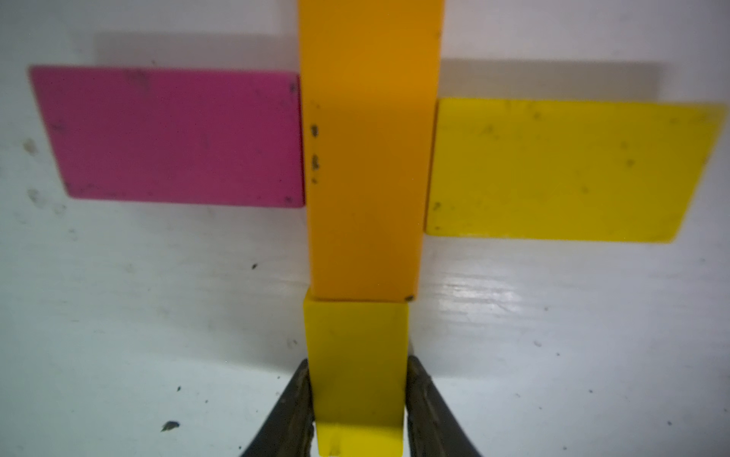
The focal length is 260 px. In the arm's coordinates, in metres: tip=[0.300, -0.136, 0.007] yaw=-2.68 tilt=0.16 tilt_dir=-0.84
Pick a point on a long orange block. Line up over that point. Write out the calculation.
Long orange block: pixel (368, 158)
Where the gripper would land: (361, 370)
Error right in the picture ≈ 0.003 m
Error up in the picture ≈ 0.072 m
Picture right, in the arm's axes = (cos(yaw), sin(yaw)) = (cos(-2.68), sin(-2.68)) = (-0.895, -0.445)
Picture up, in the arm's axes = (-sin(yaw), cos(yaw)) = (0.445, -0.895)
Move = error right * picture right + error up * picture up = 0.003 * (-0.895, -0.445) + 0.072 * (0.445, -0.895) = (0.029, -0.066) m
Goal = tip + move = (0.300, -0.136) + (0.029, -0.066) = (0.329, -0.202) m
Distance to move = sqrt(0.029^2 + (-0.066)^2) = 0.072 m
Lined up before the move (within 0.02 m)? 0.072 >= 0.02, so no
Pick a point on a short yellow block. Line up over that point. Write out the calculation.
Short yellow block: pixel (358, 357)
Where the gripper would land: (361, 370)
Error right in the picture ≈ 0.000 m
Error up in the picture ≈ 0.018 m
Picture right, in the arm's axes = (cos(yaw), sin(yaw)) = (cos(-2.68), sin(-2.68)) = (-0.895, -0.445)
Picture up, in the arm's axes = (-sin(yaw), cos(yaw)) = (0.445, -0.895)
Move = error right * picture right + error up * picture up = 0.000 * (-0.895, -0.445) + 0.018 * (0.445, -0.895) = (0.008, -0.016) m
Goal = tip + move = (0.300, -0.136) + (0.008, -0.016) = (0.308, -0.152) m
Distance to move = sqrt(0.008^2 + (-0.016)^2) = 0.018 m
Lined up before the move (within 0.02 m)? 0.018 < 0.02, so yes
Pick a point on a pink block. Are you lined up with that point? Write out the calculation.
Pink block: pixel (173, 136)
Where the gripper would land: (361, 370)
Error right in the picture ≈ -0.042 m
Error up in the picture ≈ 0.077 m
Picture right, in the arm's axes = (cos(yaw), sin(yaw)) = (cos(-2.68), sin(-2.68)) = (-0.895, -0.445)
Picture up, in the arm's axes = (-sin(yaw), cos(yaw)) = (0.445, -0.895)
Move = error right * picture right + error up * picture up = -0.042 * (-0.895, -0.445) + 0.077 * (0.445, -0.895) = (0.072, -0.050) m
Goal = tip + move = (0.300, -0.136) + (0.072, -0.050) = (0.372, -0.186) m
Distance to move = sqrt(0.072^2 + (-0.050)^2) = 0.088 m
Lined up (within 0.02 m)? 0.088 >= 0.02, so no
